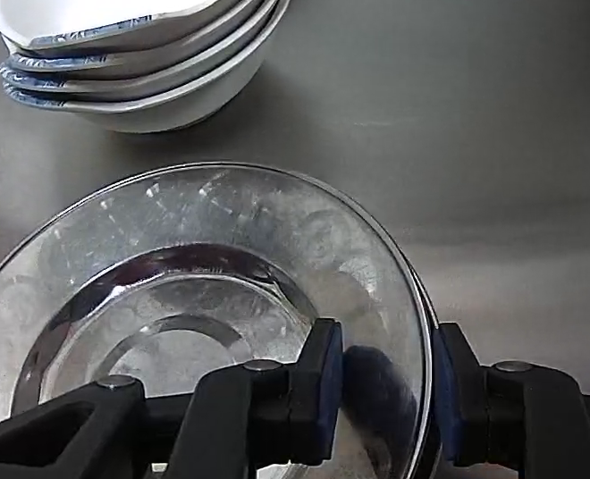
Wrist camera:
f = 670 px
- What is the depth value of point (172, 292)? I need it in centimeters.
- 18.5 centimeters.
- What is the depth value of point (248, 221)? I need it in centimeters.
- 18.2 centimeters.
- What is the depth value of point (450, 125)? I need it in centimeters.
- 26.1 centimeters.
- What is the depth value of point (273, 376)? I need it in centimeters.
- 10.3 centimeters.
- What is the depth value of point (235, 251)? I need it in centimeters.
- 18.1 centimeters.
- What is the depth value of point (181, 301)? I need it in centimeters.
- 18.3 centimeters.
